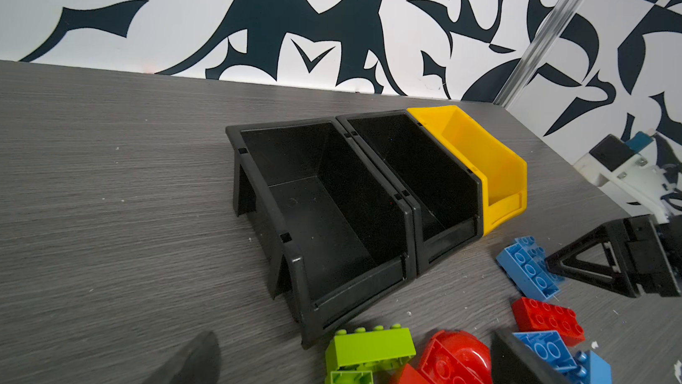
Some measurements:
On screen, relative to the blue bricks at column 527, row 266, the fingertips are lower.
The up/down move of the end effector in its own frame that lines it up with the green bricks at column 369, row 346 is 11 cm down.
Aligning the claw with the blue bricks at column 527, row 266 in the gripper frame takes 22 cm to the right and 14 cm down.
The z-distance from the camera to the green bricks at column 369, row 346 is 21 cm.
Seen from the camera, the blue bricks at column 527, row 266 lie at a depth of 34 cm.
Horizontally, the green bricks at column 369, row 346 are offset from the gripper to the right.
